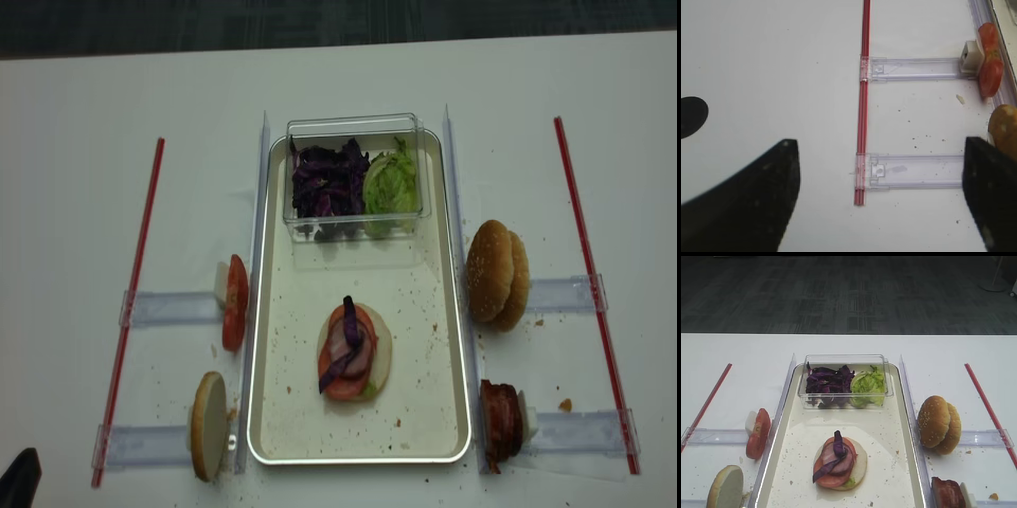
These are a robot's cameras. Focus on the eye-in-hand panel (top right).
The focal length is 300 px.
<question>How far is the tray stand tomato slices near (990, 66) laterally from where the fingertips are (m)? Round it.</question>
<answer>0.13 meters to the right</answer>
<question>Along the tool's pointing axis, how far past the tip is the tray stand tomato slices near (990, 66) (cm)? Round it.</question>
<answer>approximately 23 centimeters</answer>
